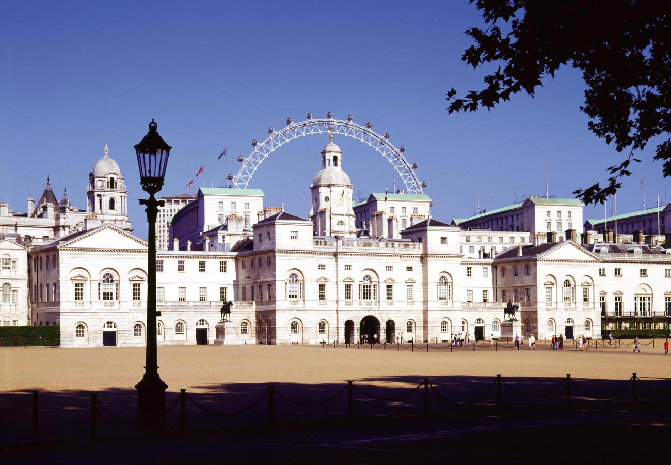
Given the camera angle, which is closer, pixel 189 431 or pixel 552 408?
pixel 189 431

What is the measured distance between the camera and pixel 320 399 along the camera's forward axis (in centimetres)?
3619

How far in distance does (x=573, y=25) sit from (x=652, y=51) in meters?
4.07

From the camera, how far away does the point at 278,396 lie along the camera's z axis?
122 ft

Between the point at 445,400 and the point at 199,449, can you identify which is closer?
the point at 199,449

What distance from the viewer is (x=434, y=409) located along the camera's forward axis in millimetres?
32312

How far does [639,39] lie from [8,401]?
2379 cm

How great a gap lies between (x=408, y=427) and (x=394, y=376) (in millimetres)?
21205

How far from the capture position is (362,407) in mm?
33031

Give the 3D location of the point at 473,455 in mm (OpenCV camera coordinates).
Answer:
(2948, 4784, 21750)

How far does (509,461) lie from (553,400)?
15041 millimetres

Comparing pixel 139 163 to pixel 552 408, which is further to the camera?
pixel 552 408

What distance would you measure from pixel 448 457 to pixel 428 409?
10499mm

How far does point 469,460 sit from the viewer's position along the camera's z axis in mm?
21141

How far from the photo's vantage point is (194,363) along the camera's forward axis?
6038 centimetres

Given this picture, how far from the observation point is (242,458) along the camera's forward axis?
2128cm

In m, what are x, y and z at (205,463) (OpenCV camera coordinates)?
(-2.63, 4.68, 20.56)

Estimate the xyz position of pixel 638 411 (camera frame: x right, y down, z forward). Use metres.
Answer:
(9.46, 5.56, 31.66)

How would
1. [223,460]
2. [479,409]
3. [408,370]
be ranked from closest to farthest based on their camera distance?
[223,460], [479,409], [408,370]

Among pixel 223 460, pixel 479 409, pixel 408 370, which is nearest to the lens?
pixel 223 460

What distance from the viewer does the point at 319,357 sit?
68938 millimetres

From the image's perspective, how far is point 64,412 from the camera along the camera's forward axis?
31.3 metres

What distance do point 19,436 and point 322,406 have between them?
11.1 meters
